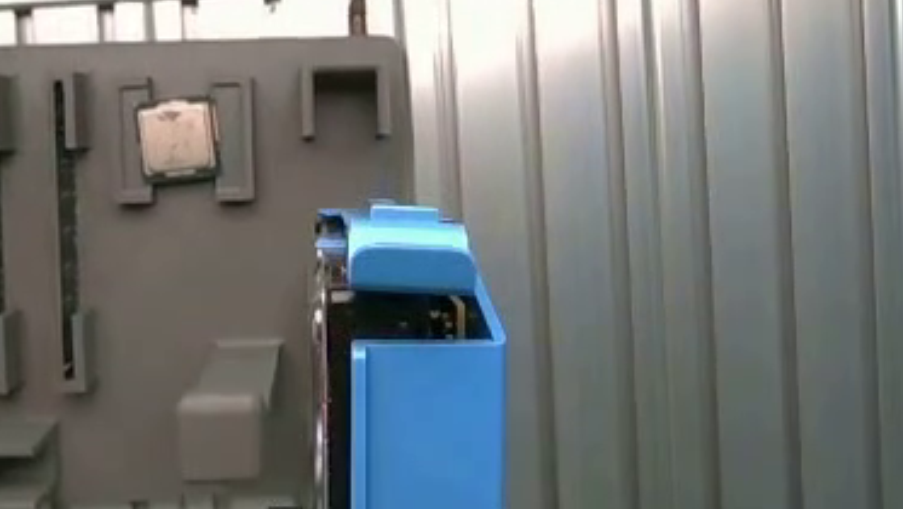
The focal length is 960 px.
Operator: Hey, how wide's the CPU @ (173, 141) (cm)? Just the number.
Robot: 3.4
Operator: Determine the distance from the grey fixture tray @ (267, 107) to the CPU @ (173, 141). [cm] Just the number.
Robot: 4.7
